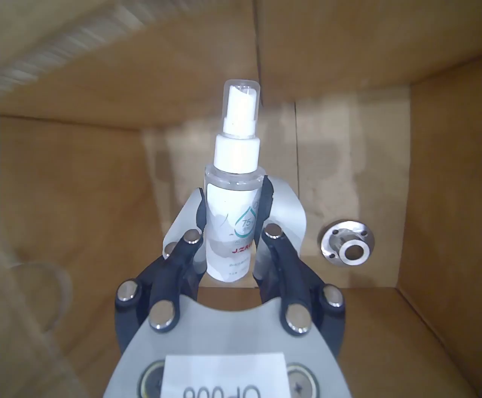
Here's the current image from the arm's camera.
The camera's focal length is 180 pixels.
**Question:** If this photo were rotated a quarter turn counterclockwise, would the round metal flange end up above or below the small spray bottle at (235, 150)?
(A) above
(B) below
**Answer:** A

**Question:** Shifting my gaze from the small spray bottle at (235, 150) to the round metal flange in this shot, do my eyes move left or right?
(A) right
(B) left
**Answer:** A

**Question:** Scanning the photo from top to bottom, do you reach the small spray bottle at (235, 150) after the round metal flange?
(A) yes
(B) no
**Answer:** B

